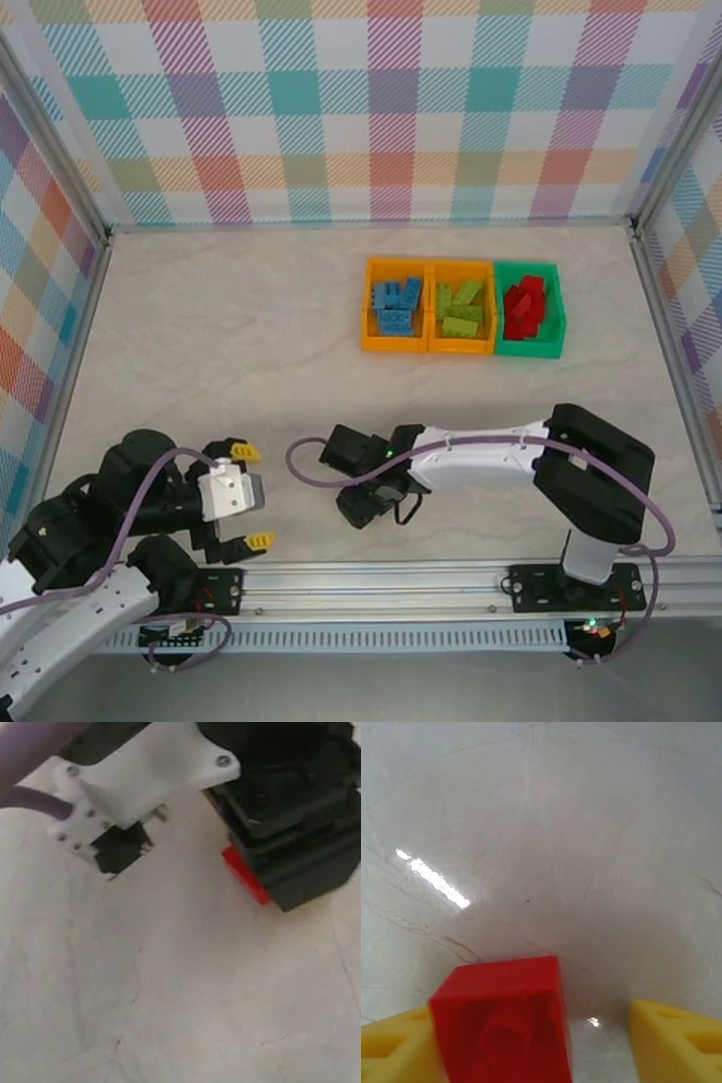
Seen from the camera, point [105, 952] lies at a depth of 33.0 cm.
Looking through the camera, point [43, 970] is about 33.6 cm away.
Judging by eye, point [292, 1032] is 28.2 cm from the camera.
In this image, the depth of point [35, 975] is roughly 33.7 cm.
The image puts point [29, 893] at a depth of 36.0 cm.
